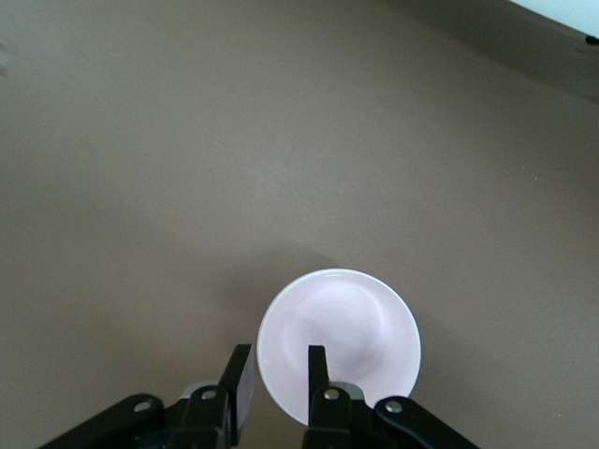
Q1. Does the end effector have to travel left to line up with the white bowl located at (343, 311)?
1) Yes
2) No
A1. 2

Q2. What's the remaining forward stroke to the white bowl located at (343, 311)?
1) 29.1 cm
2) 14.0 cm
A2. 2

